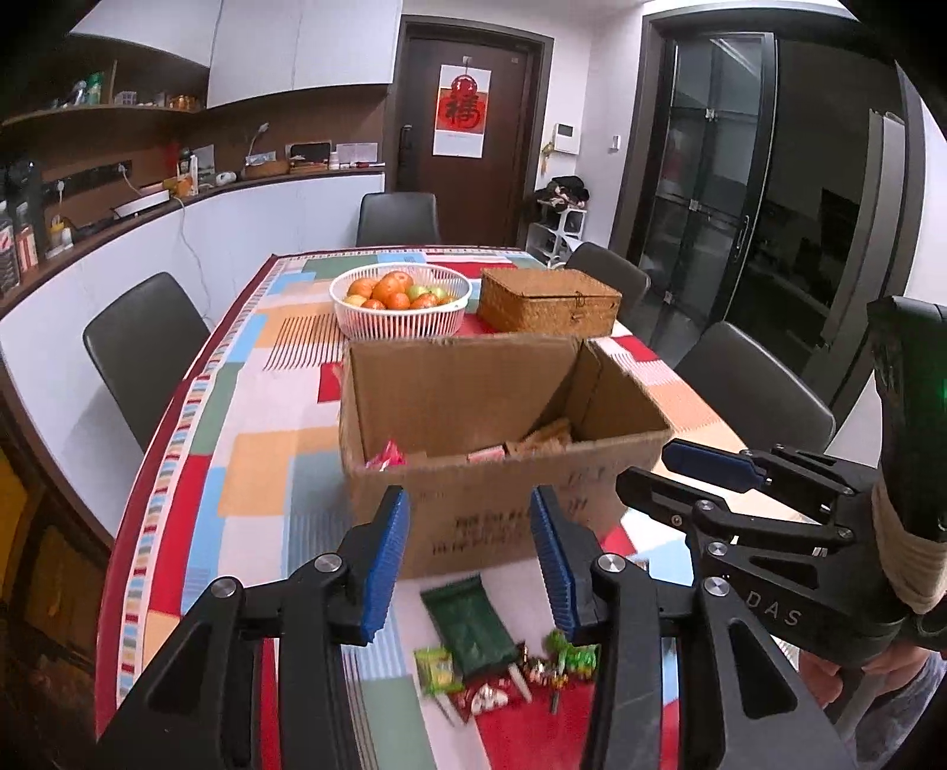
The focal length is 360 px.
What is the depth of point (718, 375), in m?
0.602
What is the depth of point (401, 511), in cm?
11.3
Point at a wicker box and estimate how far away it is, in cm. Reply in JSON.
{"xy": [570, 303], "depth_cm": 60.1}
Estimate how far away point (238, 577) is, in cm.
24.9
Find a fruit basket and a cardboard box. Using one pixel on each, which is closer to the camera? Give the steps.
Fruit basket: pixel (356, 321), depth ≈ 53.4 cm
Cardboard box: pixel (451, 397), depth ≈ 34.3 cm
Depths: 34.3 < 53.4
Closer to the camera: cardboard box
